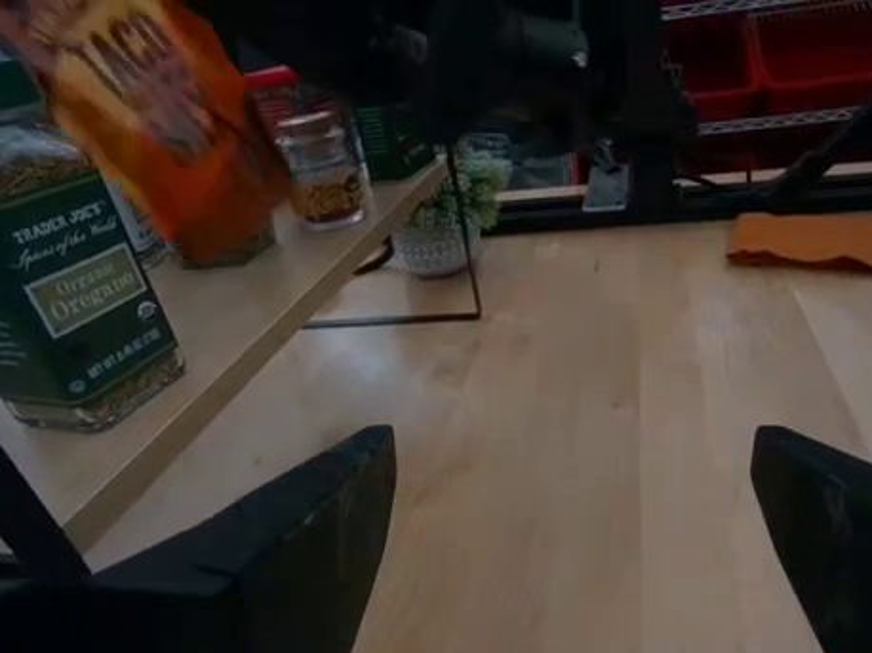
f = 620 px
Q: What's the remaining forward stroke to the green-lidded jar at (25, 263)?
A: 7.0 centimetres
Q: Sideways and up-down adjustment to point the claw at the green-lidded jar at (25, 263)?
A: Left: 14.8 centimetres / up: 2.0 centimetres
